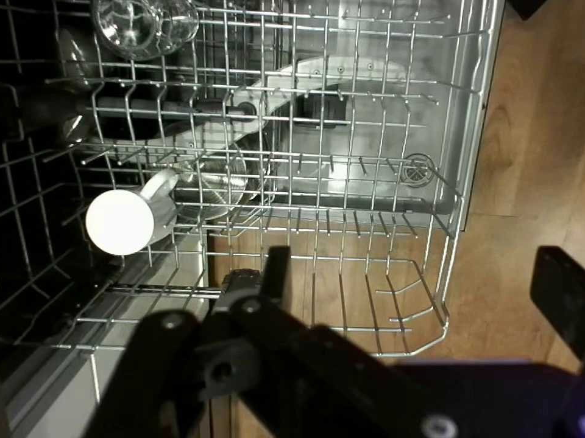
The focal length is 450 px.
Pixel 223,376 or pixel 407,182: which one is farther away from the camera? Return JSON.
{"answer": "pixel 407,182"}
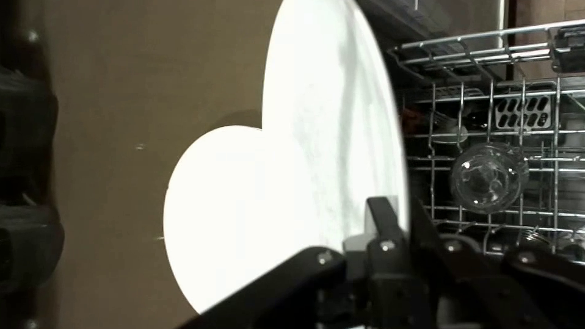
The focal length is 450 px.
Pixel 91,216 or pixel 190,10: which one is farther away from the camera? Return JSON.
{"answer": "pixel 91,216"}
